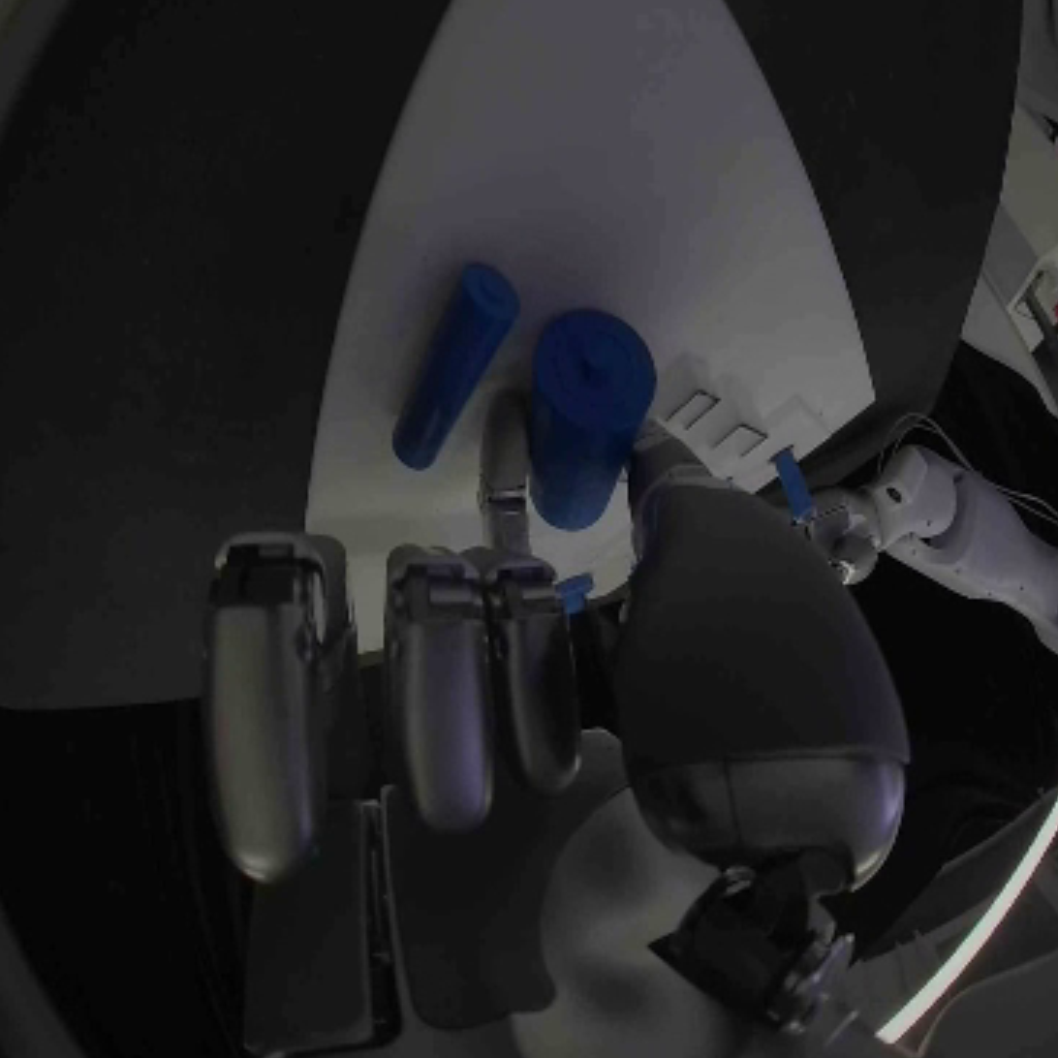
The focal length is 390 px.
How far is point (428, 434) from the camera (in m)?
0.096
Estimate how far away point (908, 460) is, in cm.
33.0
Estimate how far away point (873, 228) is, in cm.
11.1
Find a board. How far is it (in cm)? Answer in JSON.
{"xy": [620, 135], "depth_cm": 6.4}
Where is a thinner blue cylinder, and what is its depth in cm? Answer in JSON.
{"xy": [451, 367], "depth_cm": 8.2}
